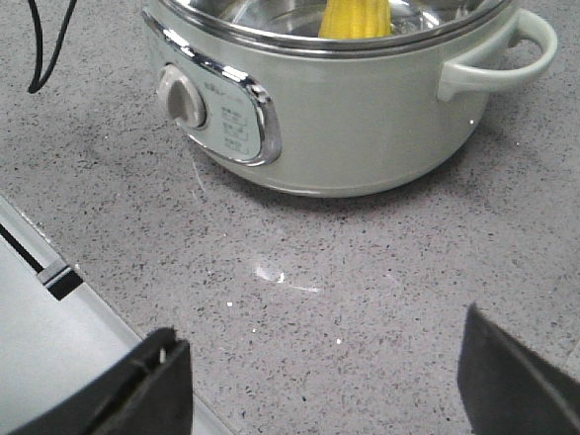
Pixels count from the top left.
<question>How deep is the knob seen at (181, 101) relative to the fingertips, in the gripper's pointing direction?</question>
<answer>About 199 millimetres.</answer>
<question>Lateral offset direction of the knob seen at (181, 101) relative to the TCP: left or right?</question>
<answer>Left.</answer>
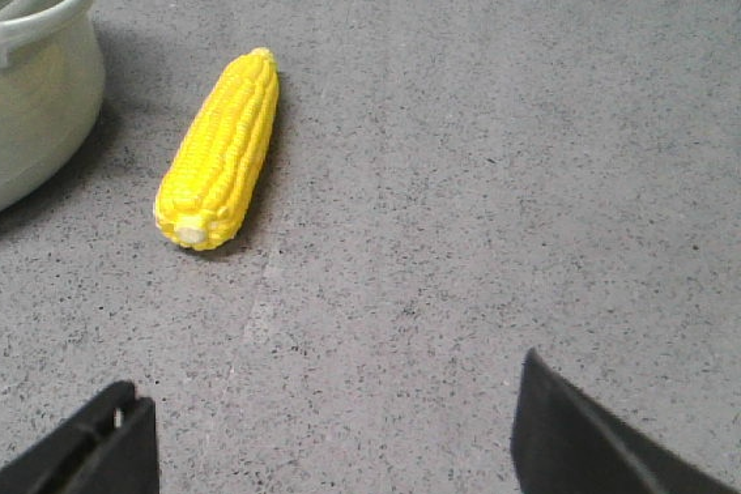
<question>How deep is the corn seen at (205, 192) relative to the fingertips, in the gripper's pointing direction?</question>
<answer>About 234 millimetres.</answer>
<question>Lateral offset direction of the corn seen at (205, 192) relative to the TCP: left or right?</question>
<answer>Left.</answer>
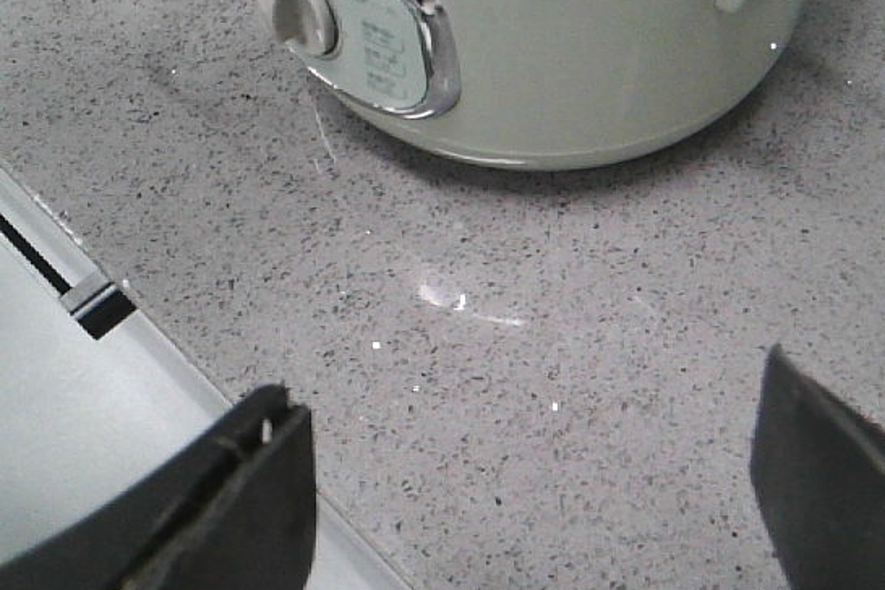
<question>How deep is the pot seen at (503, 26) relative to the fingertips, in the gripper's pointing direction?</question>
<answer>About 171 millimetres.</answer>
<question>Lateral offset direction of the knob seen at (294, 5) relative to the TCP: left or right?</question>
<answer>Left.</answer>
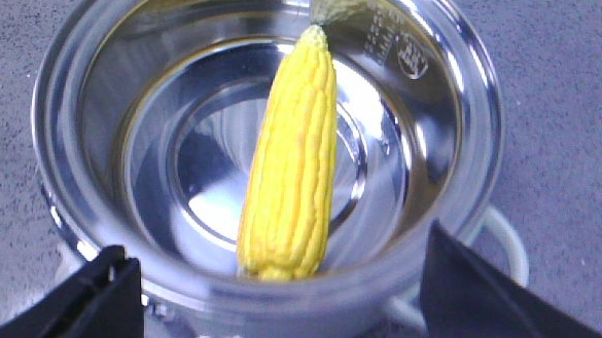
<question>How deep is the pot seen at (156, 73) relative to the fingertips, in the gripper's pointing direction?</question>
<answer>About 231 millimetres.</answer>
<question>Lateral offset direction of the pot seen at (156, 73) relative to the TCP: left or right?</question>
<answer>Left.</answer>
